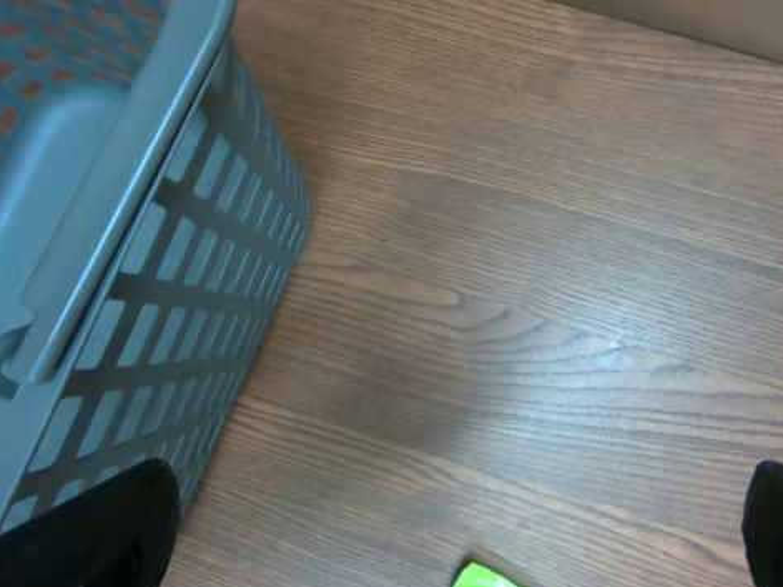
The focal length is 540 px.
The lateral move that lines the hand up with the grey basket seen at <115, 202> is 0.095 metres to the left.
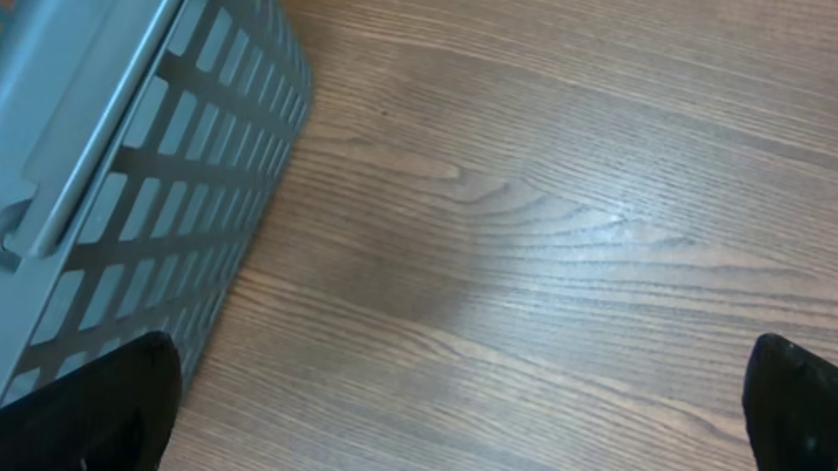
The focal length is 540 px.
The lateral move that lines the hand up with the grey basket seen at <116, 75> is 0.095 metres to the left.
